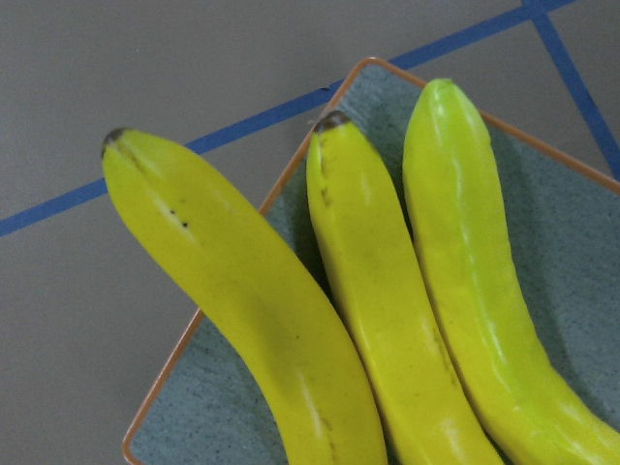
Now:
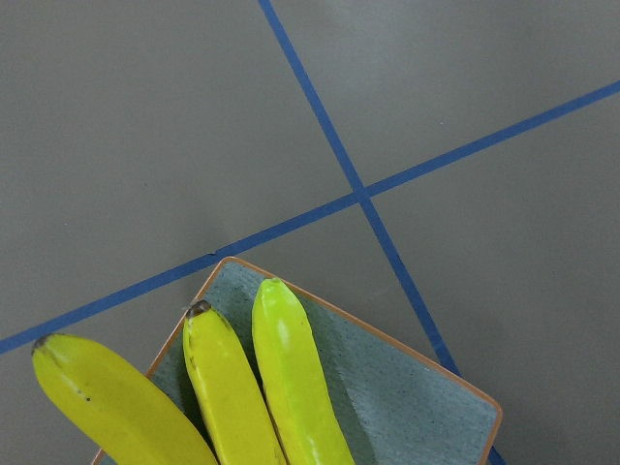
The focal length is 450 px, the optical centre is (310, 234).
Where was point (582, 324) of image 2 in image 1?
out of view
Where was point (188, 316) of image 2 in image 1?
[317, 132]
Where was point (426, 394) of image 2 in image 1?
out of view
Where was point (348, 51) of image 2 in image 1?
out of view
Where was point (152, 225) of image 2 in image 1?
[247, 51]
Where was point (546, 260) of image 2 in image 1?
out of view
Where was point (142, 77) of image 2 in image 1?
out of view
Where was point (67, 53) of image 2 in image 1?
out of view
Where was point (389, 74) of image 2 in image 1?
out of view
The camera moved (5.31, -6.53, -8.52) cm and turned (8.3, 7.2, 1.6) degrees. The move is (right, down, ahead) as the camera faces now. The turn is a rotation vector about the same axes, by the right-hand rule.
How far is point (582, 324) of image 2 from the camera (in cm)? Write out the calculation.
In image 1: out of view, so can't triangulate
Depth by eye ≈ 36.8 cm
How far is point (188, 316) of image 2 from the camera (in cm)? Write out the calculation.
In image 1: (317, 132)
Lens distortion: small
Without the rotation = (317, 132) rotated by (-8.3, -7.2, -1.6) degrees = (259, 199)
Disparity in y = 199 − 316 = -117 px
Pixels from centre = 199 − 234 = -35 px
Depth = (focal length × move down − pixels from centre × move ahead) / disparity = (450 × (-6.53) − (-35) × (-8.52)) / (-117) = (-2938.5 − 298.2) / (-117) = -3236.7 / (-117) = 27.7 cm
